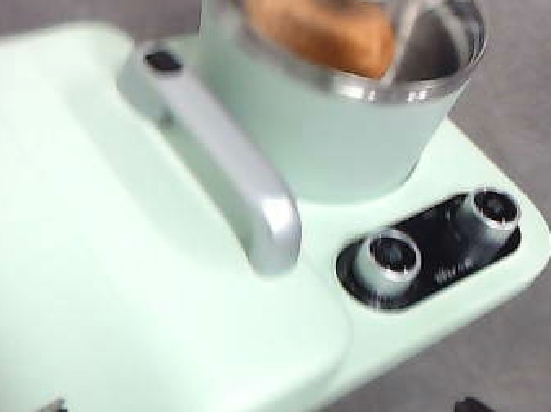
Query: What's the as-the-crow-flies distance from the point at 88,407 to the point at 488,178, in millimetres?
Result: Around 293 mm, point to point.
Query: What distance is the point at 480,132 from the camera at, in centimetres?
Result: 60.4 cm from the camera.
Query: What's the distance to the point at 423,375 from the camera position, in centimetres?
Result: Maybe 43.9 cm.
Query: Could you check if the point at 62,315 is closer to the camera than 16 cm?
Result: no
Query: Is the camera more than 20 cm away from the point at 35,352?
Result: yes
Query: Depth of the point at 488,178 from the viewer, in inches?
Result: Approximately 18.5 in.
